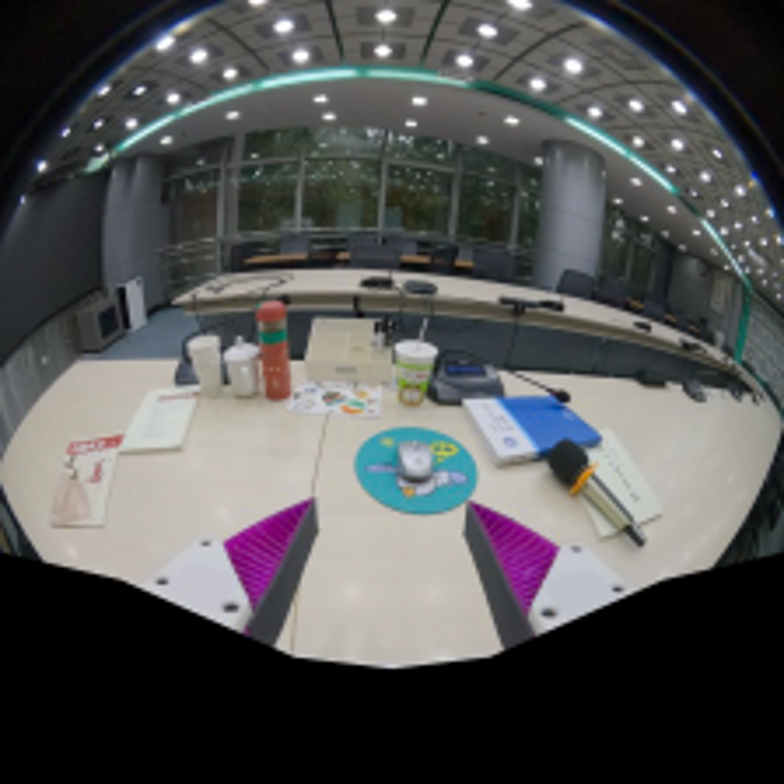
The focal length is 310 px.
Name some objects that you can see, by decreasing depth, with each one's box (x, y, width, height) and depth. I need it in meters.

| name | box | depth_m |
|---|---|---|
| beige box | [304, 318, 88, 67] | 0.803 |
| sticker sheet | [287, 382, 95, 34] | 0.713 |
| green and white cup | [396, 340, 42, 66] | 0.628 |
| white ceramic mug | [224, 336, 35, 63] | 0.628 |
| white ceramic mug | [189, 336, 35, 60] | 0.615 |
| blue and white book | [462, 396, 140, 70] | 0.612 |
| red thermos bottle | [256, 301, 34, 98] | 0.598 |
| white booklet | [122, 385, 78, 67] | 0.561 |
| white booklet | [581, 430, 81, 109] | 0.517 |
| computer mouse | [399, 441, 35, 42] | 0.511 |
| round teal mouse pad | [354, 427, 122, 87] | 0.507 |
| black microphone | [550, 441, 94, 105] | 0.477 |

